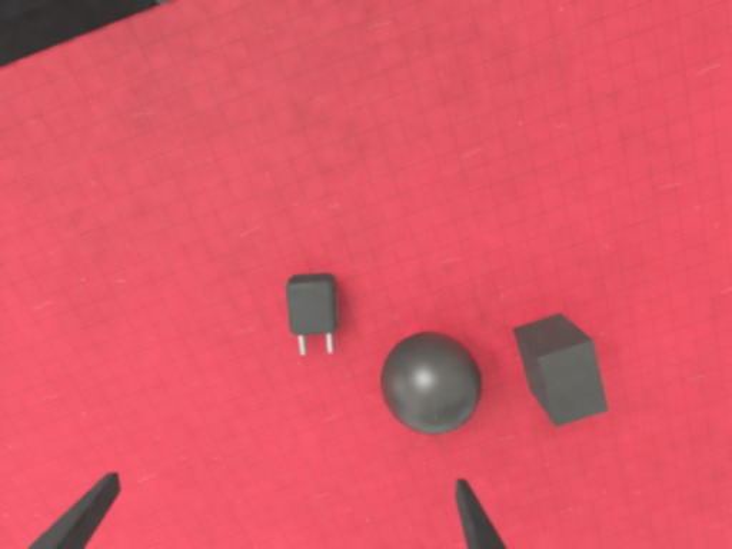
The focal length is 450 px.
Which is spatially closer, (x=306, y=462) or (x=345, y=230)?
(x=345, y=230)

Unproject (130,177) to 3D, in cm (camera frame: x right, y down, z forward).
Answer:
(-14.9, -6.1, 28.7)

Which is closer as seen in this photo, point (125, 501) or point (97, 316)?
point (97, 316)

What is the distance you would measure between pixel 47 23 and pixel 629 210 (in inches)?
41.34

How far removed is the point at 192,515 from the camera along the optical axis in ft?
1.200

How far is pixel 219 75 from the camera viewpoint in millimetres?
272

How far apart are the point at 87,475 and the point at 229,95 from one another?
1.001 feet

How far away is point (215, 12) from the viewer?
262 mm

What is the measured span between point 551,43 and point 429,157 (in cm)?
9.8

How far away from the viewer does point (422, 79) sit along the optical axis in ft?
0.909

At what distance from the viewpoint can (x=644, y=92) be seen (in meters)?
0.284

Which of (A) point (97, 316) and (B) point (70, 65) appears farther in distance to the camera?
(A) point (97, 316)

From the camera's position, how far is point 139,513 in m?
0.363

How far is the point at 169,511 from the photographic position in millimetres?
364

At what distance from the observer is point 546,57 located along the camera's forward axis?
27.6 centimetres

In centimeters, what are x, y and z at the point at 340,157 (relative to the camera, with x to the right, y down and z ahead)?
(-1.6, -7.4, 28.9)

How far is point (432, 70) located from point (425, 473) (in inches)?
11.68
